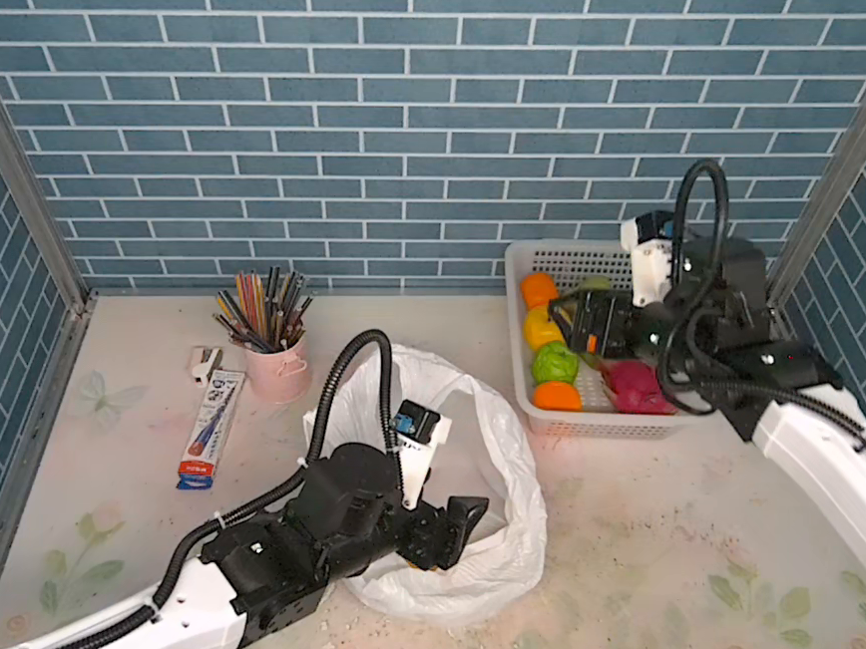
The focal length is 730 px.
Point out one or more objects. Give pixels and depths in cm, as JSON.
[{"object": "coloured pencils bundle", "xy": [251, 308], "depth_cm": 103.0}]
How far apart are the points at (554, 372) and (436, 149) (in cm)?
36.4
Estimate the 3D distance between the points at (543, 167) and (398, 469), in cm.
62.5
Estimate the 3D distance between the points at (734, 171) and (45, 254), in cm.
108.1
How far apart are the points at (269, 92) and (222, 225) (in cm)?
25.4
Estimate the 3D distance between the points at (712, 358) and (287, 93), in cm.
66.9
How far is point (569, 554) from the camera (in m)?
0.94
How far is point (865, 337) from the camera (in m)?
1.05
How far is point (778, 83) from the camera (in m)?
0.98
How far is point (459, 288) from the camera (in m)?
1.29
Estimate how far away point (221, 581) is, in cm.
54.0
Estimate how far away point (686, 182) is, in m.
0.65
